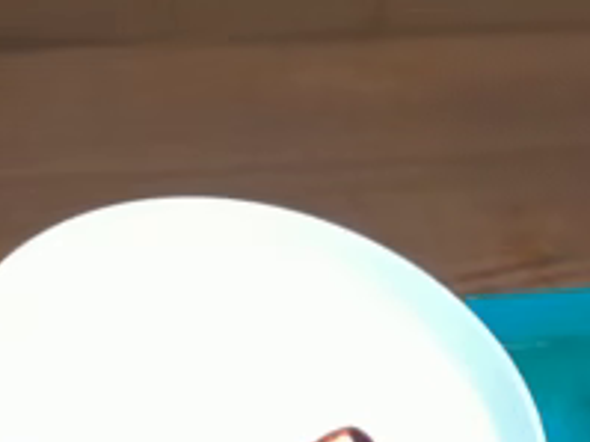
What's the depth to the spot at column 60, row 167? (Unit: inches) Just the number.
18.7
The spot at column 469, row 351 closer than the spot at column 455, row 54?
Yes
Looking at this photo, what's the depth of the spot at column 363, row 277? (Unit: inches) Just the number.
14.6
